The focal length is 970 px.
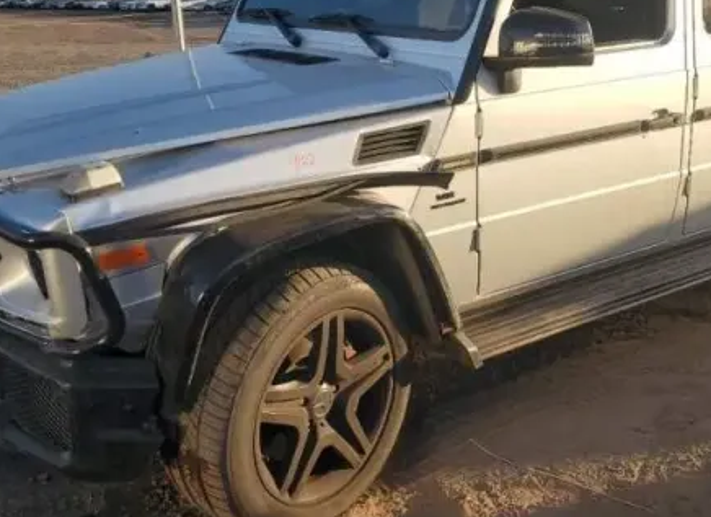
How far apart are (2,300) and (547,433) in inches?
83.6

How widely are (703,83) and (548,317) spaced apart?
52.0 inches

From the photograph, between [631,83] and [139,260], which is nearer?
[139,260]

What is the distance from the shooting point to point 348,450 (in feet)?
11.0

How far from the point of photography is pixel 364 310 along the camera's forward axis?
3224 mm

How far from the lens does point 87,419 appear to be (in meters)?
2.77

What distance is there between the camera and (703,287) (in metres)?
5.42

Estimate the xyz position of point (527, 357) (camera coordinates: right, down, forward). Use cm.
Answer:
(82, 47, 457)

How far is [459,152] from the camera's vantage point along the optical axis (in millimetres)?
3427

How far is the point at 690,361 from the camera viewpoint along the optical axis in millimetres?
4507

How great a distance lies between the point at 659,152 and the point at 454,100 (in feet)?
4.00

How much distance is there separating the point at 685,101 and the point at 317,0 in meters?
1.66

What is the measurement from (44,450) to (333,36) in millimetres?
1973

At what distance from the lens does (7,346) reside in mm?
2948

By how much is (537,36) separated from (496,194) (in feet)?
2.06

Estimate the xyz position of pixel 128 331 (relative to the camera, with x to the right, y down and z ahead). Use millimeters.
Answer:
(-666, 214, 2889)

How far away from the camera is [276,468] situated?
327 cm

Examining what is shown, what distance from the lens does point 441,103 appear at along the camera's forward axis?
132 inches

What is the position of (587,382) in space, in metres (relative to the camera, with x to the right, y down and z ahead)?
(1.04, 0.56, 4.31)

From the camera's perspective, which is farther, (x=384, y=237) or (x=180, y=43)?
(x=180, y=43)

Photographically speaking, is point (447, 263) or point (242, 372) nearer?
point (242, 372)

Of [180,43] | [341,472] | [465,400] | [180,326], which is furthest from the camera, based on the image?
[180,43]

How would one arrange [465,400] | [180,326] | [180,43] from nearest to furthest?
1. [180,326]
2. [465,400]
3. [180,43]
